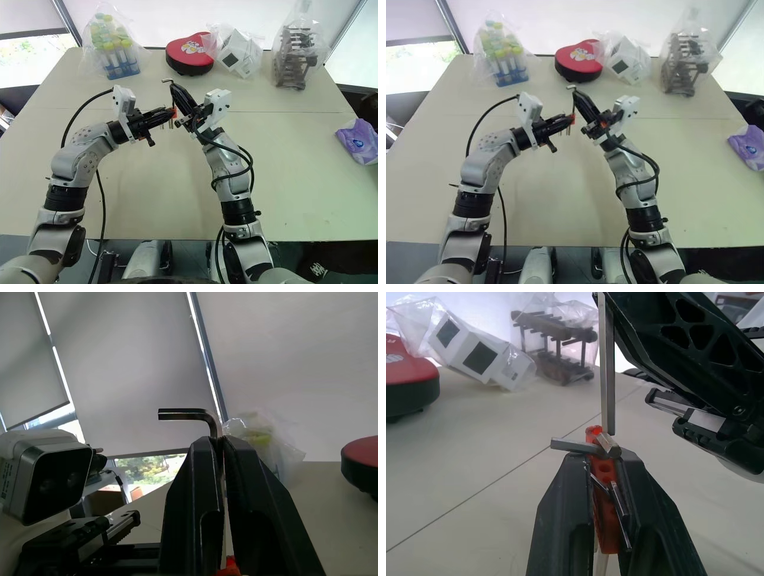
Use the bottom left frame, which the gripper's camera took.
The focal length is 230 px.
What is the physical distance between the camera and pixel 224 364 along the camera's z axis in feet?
2.725

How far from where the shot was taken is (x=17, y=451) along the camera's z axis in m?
0.109

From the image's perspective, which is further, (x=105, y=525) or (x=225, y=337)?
(x=225, y=337)

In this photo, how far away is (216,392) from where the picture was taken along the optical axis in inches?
34.75

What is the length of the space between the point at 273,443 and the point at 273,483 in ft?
1.531

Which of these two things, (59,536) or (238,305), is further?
(238,305)

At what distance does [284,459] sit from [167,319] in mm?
722

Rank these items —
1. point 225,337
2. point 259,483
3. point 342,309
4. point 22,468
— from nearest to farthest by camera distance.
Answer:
1. point 259,483
2. point 22,468
3. point 342,309
4. point 225,337

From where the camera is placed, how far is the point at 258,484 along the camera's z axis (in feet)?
0.214

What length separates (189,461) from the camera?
0.078m

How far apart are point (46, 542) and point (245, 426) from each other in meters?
0.520

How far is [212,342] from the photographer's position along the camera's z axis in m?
0.836

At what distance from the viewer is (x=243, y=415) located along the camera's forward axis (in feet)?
2.109

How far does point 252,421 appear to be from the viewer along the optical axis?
60.1 cm

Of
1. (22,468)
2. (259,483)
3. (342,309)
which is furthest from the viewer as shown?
(342,309)

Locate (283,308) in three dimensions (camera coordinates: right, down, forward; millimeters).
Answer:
(275, -354, 652)

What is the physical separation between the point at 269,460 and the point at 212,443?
0.440 m

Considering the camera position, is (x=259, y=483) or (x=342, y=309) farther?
(x=342, y=309)

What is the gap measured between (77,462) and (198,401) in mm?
839

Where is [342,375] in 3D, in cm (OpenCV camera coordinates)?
(41.2, -15.2, 60.9)

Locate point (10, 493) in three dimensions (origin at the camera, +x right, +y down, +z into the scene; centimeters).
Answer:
(-8.4, 2.9, 10.9)

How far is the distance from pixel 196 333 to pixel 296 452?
588 mm

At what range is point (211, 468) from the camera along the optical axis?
0.071 metres
